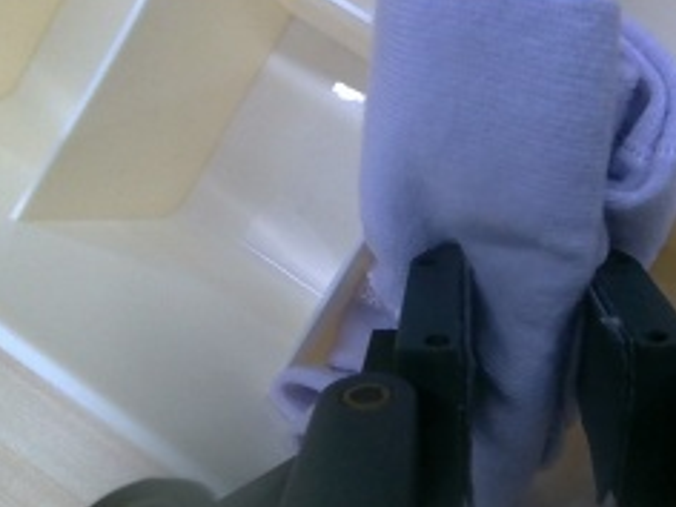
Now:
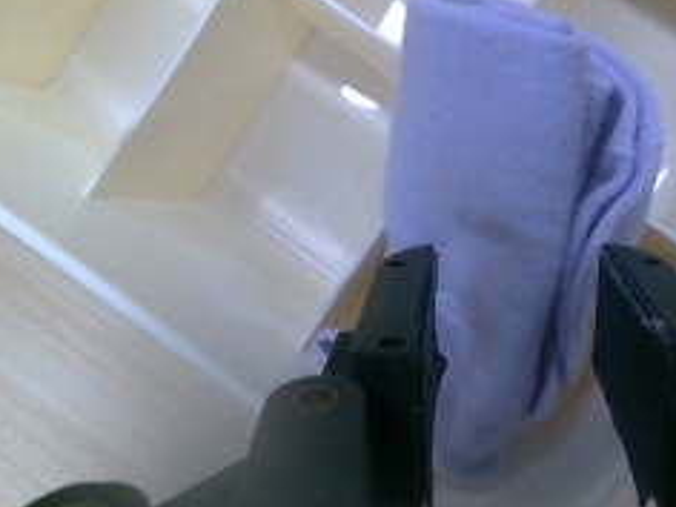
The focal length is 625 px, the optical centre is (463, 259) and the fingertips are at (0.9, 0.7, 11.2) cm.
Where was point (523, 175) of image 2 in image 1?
[549, 174]
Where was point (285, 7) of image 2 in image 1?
out of view
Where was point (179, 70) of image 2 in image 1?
[117, 62]
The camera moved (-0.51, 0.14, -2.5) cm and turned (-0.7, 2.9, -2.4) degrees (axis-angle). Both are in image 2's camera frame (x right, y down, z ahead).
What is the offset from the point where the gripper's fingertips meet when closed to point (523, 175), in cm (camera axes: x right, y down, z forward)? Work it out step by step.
Same point in image 1: (549, 174)
Lens distortion: small
Corrected for the turn = (549, 174) rotated by (0.7, -2.9, 2.4) degrees = (521, 170)
Shift in y = 170 − 175 = -5 px, too small to triangulate
Estimated depth ≈ 9.2 cm
Right of the camera = (x − centre x) × depth / focal length = (523 − 463) × 9.2 / 625 = 0.9 cm
Down from the camera = (y − centre y) × depth / focal length = (175 − 259) × 9.2 / 625 = -1.2 cm
From the fingertips = (right, down, depth) − fingertips = (0.9, -1.2, 9.2) − (0.9, 0.7, 11.2) = (0.0, -1.9, -2.0) cm
Between the fingers? no
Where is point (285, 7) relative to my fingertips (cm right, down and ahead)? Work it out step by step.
Same point in image 1: out of view, so can't triangulate
Estimated depth ≈ 15.5 cm
Right of the camera = (x − centre x) × depth / focal length = (285 − 463) × 15.5 / 625 = -4.4 cm
Down from the camera = (y − centre y) × depth / focal length = (7 − 259) × 15.5 / 625 = -6.2 cm
From the fingertips = (right, down, depth) − fingertips = (-4.4, -6.2, 15.5) − (0.9, 0.7, 11.2) = (-5.3, -6.9, 4.3) cm
Between the fingers? no
